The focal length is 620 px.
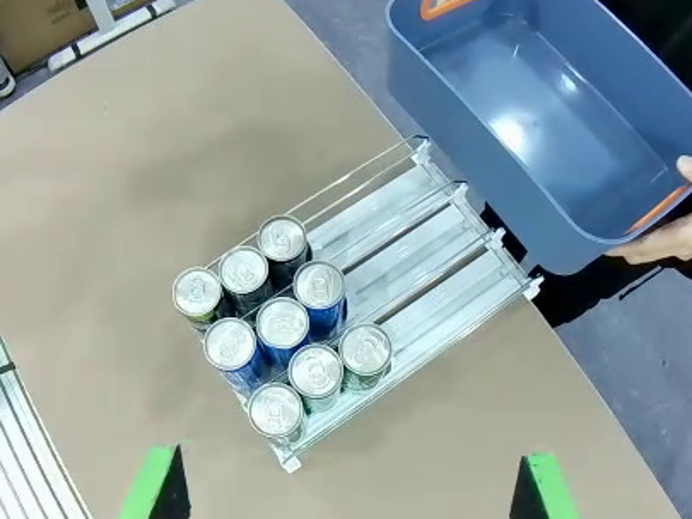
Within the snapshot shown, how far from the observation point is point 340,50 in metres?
1.959

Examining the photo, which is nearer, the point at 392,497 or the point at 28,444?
the point at 392,497

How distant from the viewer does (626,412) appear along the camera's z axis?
1.622 meters

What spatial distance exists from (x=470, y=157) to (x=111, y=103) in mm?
582

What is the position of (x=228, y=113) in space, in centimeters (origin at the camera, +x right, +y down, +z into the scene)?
(-16.4, -20.6, 83.8)

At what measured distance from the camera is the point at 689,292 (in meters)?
1.744

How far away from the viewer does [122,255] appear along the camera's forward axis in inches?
29.96

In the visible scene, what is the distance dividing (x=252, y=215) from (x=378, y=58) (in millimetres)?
1339

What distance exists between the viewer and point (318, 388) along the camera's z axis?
0.567 m

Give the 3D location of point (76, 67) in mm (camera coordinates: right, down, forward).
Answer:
(-418, -304, 865)

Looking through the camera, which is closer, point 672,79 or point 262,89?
point 672,79

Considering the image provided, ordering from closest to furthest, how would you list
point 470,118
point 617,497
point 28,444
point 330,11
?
point 470,118, point 617,497, point 28,444, point 330,11

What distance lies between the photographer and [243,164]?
0.809m

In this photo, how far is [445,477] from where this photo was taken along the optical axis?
67.0 cm

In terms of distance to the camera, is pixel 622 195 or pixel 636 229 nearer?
pixel 636 229

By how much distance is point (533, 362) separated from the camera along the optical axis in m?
0.720

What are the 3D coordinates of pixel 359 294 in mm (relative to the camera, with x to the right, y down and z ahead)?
(17, 42, 743)

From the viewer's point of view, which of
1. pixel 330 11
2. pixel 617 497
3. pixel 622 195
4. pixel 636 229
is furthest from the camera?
pixel 330 11

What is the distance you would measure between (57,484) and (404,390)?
516 millimetres

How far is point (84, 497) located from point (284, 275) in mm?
362

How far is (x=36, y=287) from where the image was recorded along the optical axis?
2.435ft

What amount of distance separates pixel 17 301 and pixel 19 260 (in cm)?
5.8

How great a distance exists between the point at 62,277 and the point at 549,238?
0.603 meters
